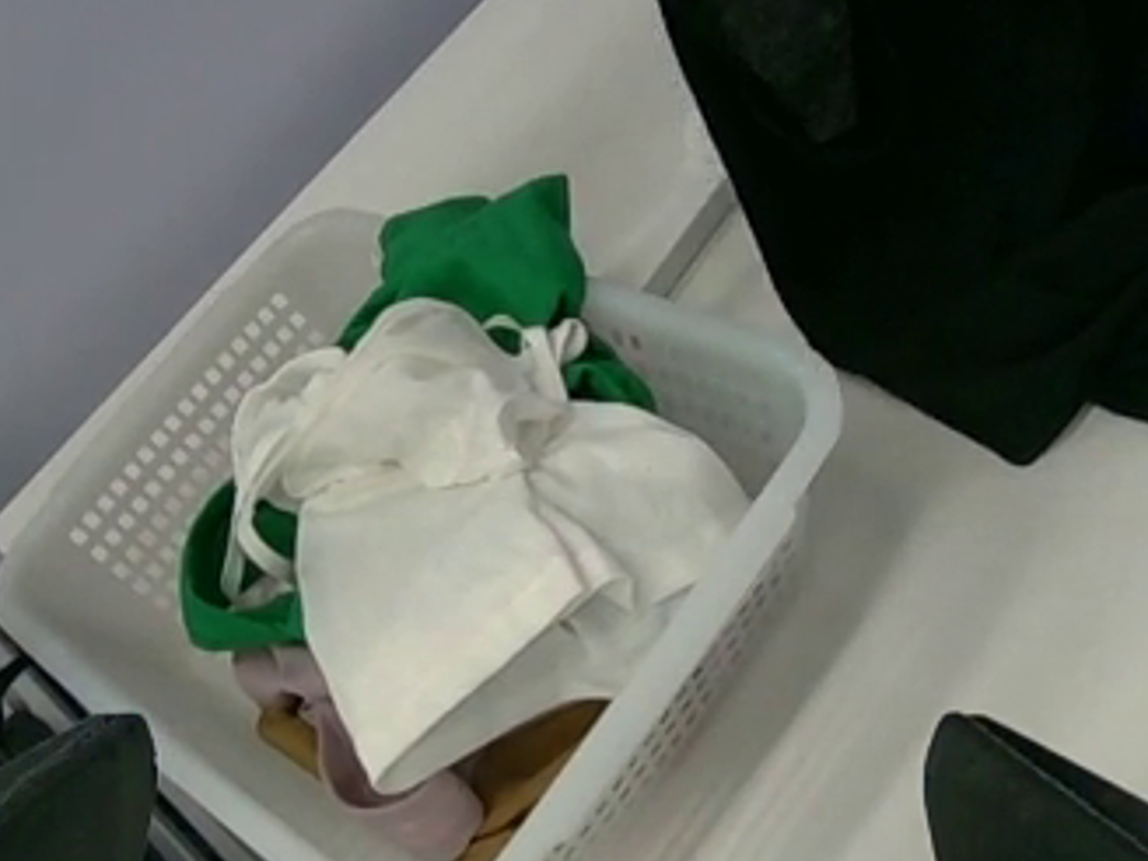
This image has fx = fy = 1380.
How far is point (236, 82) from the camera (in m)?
0.903
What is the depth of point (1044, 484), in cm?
55.7
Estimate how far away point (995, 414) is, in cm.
53.4
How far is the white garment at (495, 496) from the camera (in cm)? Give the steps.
Physical size ≈ 14.6 cm
Opposite edges: (308, 633), (620, 407)
Size in pixels = √((620 - 308)² + (633 - 407)²) = 385 px
Distance = focal length × physical size / size in pixels = 1380 × 14.6 / 385 = 52.3 cm
